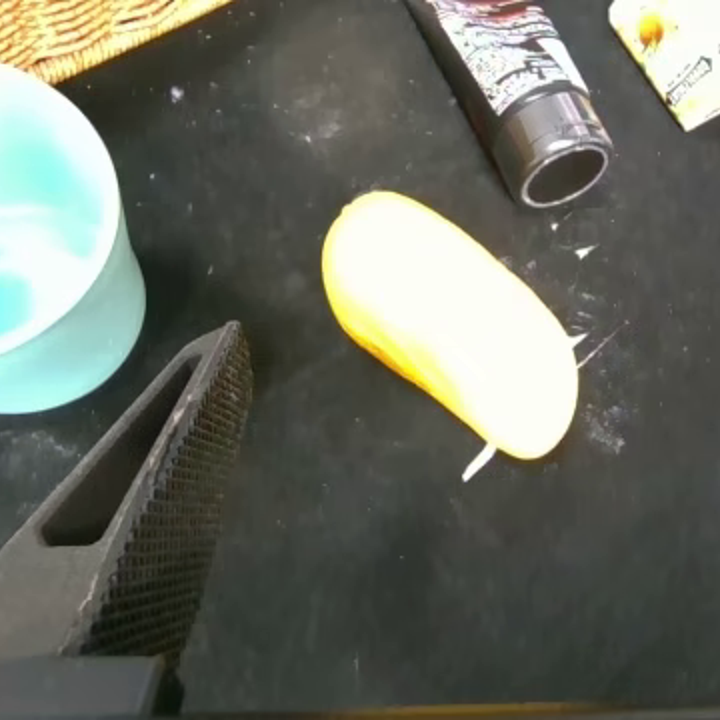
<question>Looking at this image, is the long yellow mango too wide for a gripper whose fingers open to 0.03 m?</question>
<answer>yes</answer>
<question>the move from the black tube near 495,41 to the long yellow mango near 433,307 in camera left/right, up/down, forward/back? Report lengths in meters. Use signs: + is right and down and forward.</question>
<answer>-0.028, 0.126, -0.060</answer>
